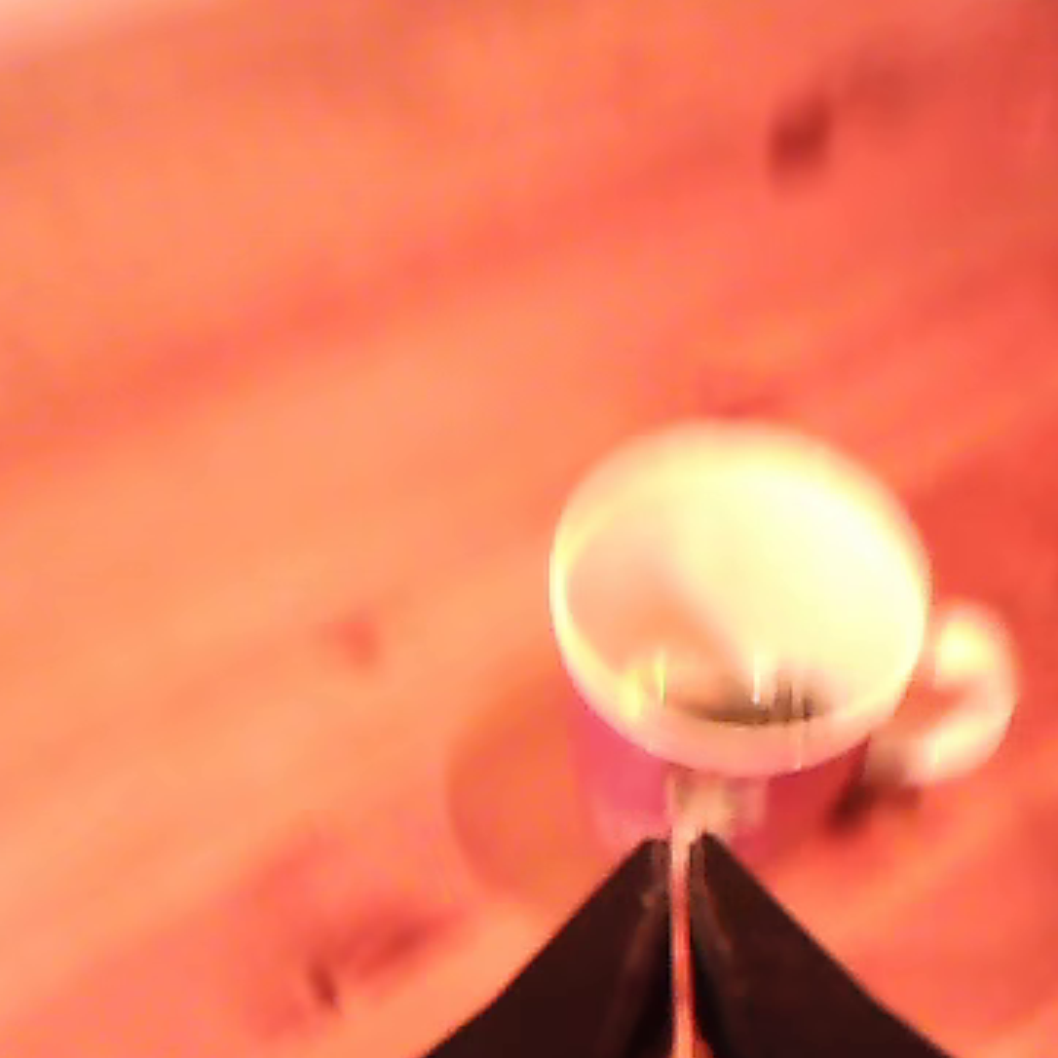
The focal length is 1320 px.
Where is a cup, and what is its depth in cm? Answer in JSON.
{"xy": [746, 621], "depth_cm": 33.8}
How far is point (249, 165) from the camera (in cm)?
48.2
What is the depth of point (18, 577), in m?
0.374
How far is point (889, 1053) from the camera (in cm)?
8.5
